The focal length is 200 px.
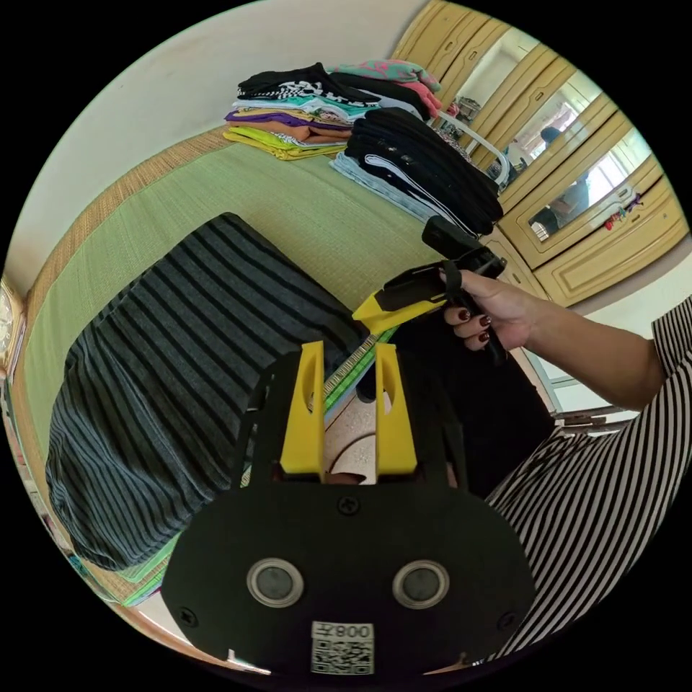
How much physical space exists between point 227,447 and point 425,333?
1.268 ft

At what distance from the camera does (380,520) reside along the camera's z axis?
0.142ft

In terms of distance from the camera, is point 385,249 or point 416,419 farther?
point 385,249

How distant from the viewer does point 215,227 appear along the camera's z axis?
0.284 metres

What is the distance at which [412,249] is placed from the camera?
47.5 centimetres

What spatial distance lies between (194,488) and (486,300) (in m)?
0.469

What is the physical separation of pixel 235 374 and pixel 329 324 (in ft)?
0.521

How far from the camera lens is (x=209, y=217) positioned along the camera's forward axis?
359mm

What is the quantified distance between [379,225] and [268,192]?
31.4 centimetres

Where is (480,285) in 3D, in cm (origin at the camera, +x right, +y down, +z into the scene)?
(14.0, -7.1, 18.2)

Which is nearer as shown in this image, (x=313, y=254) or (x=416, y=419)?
(x=416, y=419)

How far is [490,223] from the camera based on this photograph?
1.392ft

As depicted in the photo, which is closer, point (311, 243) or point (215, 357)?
point (215, 357)

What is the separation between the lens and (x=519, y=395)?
0.279m

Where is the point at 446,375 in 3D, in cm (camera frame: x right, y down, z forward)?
(17.7, 4.1, 34.0)

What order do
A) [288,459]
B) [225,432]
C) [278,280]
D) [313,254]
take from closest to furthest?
[288,459] < [225,432] < [278,280] < [313,254]

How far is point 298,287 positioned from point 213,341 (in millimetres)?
160

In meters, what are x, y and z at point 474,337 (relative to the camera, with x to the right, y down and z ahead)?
(0.151, -0.018, 0.215)

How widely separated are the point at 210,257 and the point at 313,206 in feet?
0.977

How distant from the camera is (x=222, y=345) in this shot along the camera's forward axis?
274mm

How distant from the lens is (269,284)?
0.306 m

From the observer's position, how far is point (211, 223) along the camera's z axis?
279 mm

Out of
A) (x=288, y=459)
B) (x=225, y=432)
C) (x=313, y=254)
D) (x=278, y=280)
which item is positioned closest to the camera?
(x=288, y=459)
